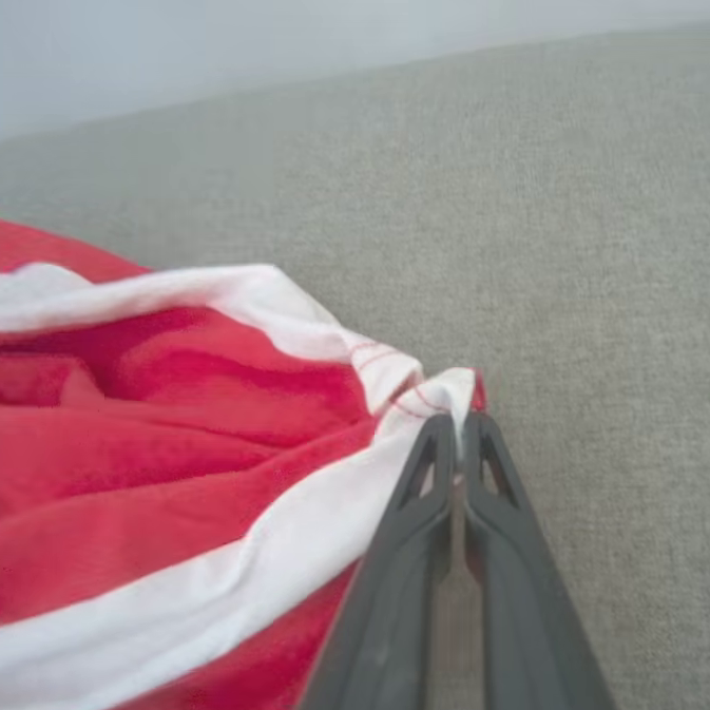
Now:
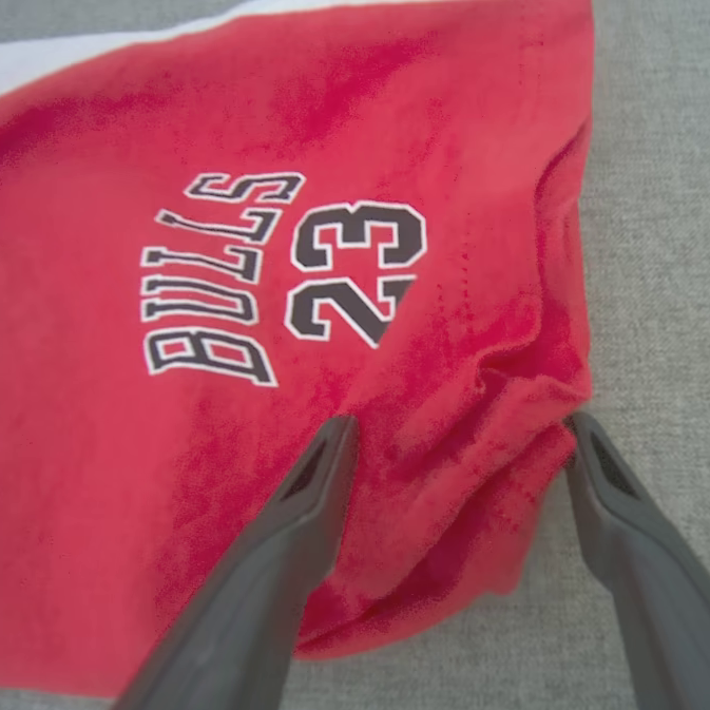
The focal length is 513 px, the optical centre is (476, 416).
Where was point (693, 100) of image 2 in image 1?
[614, 270]
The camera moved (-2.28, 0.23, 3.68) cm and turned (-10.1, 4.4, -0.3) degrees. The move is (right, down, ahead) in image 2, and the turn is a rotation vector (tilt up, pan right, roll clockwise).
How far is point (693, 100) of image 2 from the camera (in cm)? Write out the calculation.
In image 1: (614, 270)
Lens distortion: small
Corrected for the turn = (614, 270) rotated by (10.1, -4.4, 0.3) degrees = (581, 170)
Shift in x = 581 − 693 = -112 px
Pixels from centre = 581 − 476 = 105 px
Depth = (focal length × move right − pixels from centre × move ahead) ÷ shift = (513 × (-2.28) − 105 × 3.68) ÷ (-112) = (-1169.64 − 386.4) ÷ (-112) = -1556.04 ÷ (-112) = 13.9 cm
